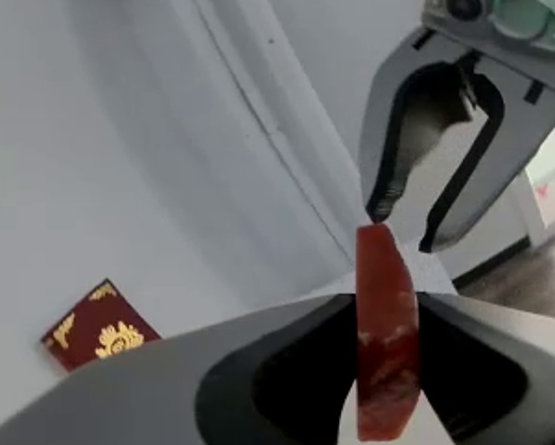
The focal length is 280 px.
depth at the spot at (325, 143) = 79.1 centimeters
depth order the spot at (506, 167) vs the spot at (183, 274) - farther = the spot at (183, 274)
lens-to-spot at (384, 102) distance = 13.1 centimeters
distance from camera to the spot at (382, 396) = 9.7 centimeters
